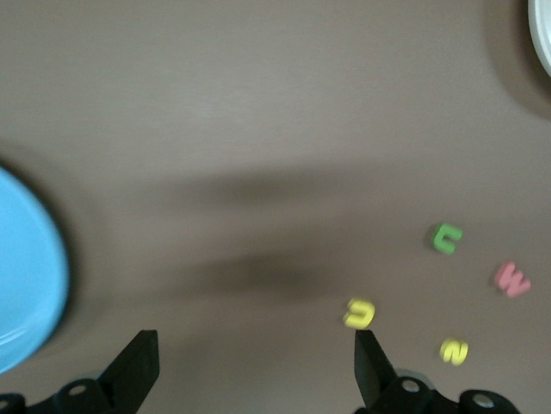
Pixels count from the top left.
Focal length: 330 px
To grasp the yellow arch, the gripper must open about 2.8 centimeters.
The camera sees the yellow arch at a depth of 32.0 centimeters.
